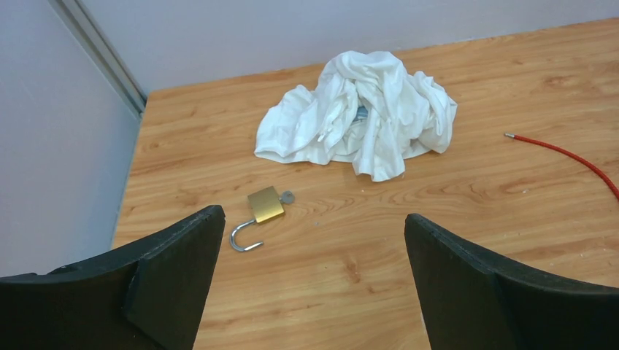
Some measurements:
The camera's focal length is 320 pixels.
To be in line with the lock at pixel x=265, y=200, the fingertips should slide 7.2 cm left.
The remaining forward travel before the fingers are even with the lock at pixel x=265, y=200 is 17.7 cm.
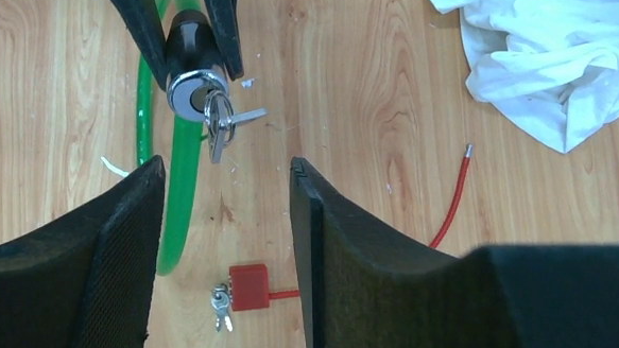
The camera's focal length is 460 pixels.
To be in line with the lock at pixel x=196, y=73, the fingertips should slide 1.1 cm left.
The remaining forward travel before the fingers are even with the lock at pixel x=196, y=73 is 2.7 cm.
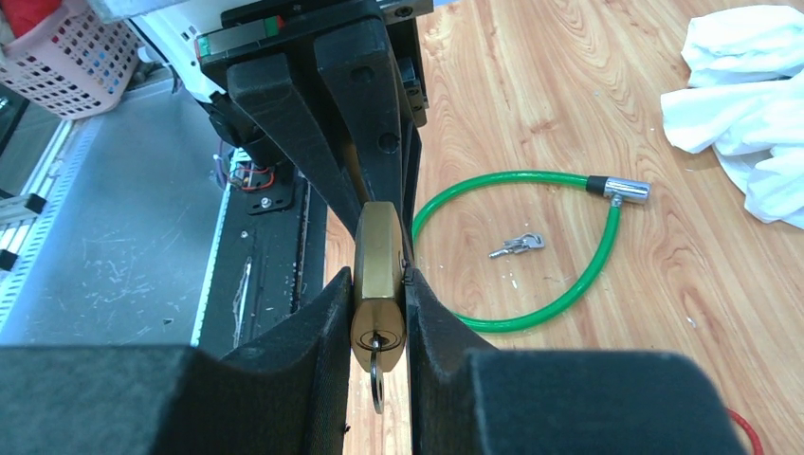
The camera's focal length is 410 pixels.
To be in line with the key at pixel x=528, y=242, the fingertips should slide 14.1 cm right.
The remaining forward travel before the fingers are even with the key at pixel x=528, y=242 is 18.0 cm.
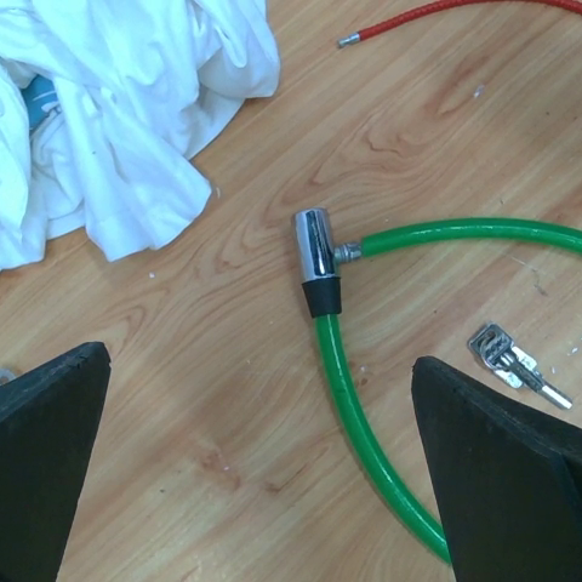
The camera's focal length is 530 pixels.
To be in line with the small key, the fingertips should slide 12.7 cm right.
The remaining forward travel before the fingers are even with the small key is 6.9 cm.
